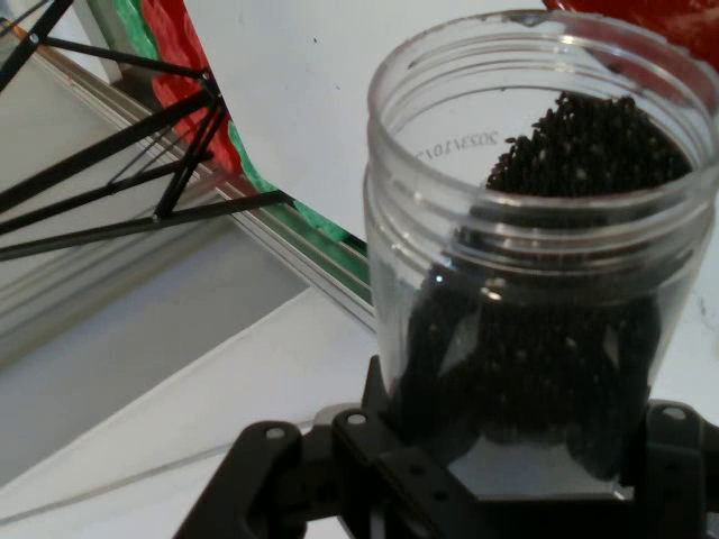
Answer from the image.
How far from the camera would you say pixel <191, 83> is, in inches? 41.0 in
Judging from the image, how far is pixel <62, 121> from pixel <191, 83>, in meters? 0.672 m
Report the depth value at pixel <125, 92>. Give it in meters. 1.529 m
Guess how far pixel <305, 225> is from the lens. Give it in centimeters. 92.1 cm
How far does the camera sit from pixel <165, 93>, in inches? 44.9 in
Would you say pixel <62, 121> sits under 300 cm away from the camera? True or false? true
